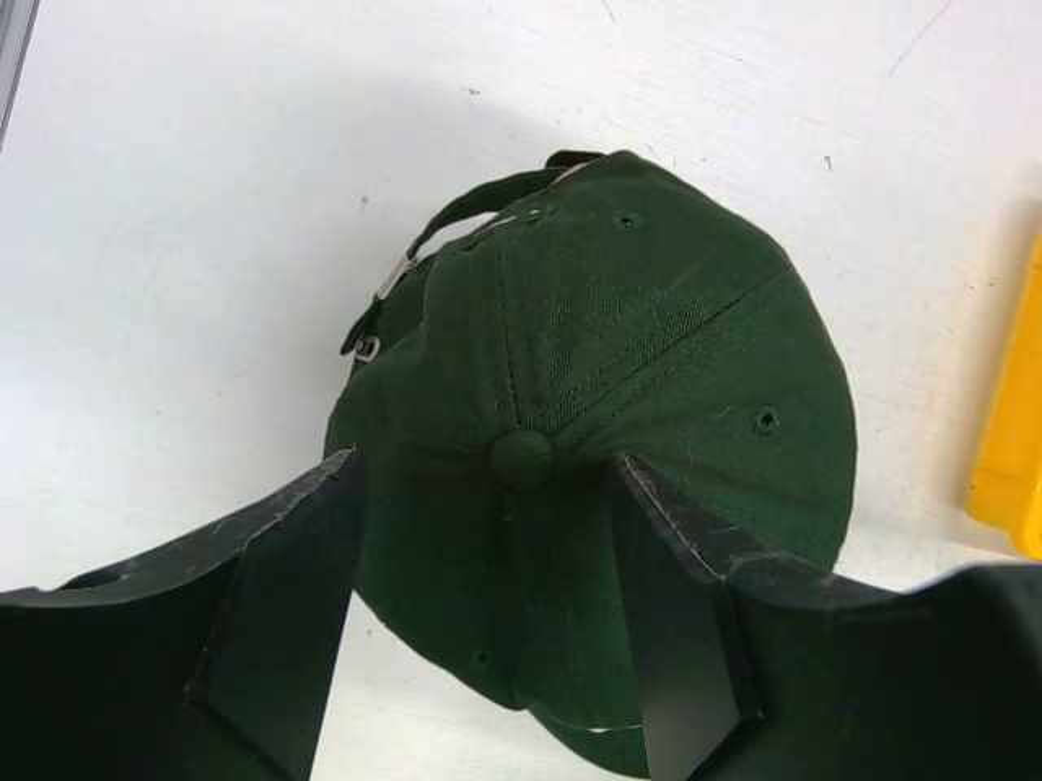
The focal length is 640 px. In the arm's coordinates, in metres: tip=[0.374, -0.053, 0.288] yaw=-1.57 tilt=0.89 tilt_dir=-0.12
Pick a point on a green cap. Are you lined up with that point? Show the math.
Green cap: at (616, 316)
Spot straight below the gripper: (479, 461)
Error right in the picture ≈ 0.036 m
Error up in the picture ≈ 0.037 m
Picture right, in the arm's axes = (cos(yaw), sin(yaw)) = (cos(-1.57), sin(-1.57)) = (0.001, -1.000)
Picture up, in the arm's axes = (-sin(yaw), cos(yaw)) = (1.000, 0.001)
Move = error right · picture right + error up · picture up = 0.036 · (0.001, -1.000) + 0.037 · (1.000, 0.001) = (0.037, -0.036) m
Target = tip + move = (0.374, -0.053) + (0.037, -0.036) = (0.411, -0.089) m
Length of the move = √(0.037² + (-0.036)²) = 0.052 m
Lined up (within 0.02 m)? 0.052 ≥ 0.02, so no
